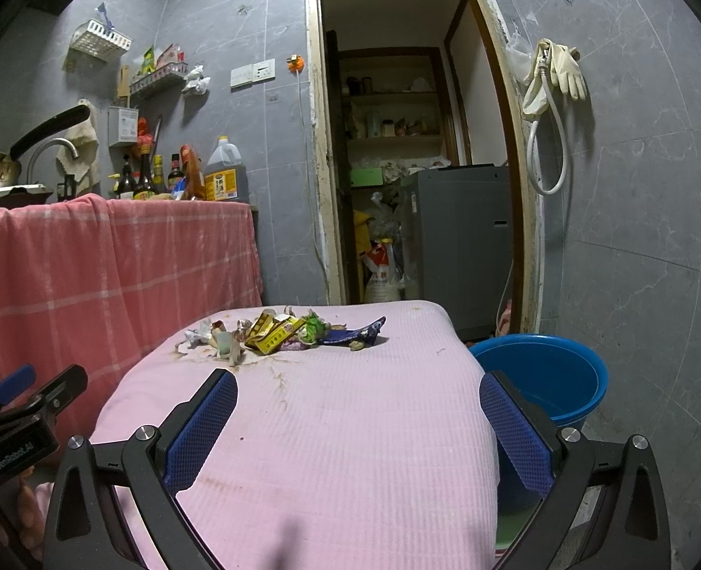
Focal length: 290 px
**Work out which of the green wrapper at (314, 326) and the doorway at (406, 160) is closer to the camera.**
The green wrapper.

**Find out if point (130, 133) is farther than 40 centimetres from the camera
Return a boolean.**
True

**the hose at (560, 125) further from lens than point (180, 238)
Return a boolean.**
True

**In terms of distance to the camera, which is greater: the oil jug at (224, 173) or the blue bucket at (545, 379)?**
The oil jug.

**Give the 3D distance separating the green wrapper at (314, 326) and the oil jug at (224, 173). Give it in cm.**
Around 68.5 centimetres.

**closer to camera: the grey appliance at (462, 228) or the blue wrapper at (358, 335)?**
The blue wrapper.

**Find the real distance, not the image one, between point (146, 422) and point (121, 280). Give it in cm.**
Around 23.5 centimetres.

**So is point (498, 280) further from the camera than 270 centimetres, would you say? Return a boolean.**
False

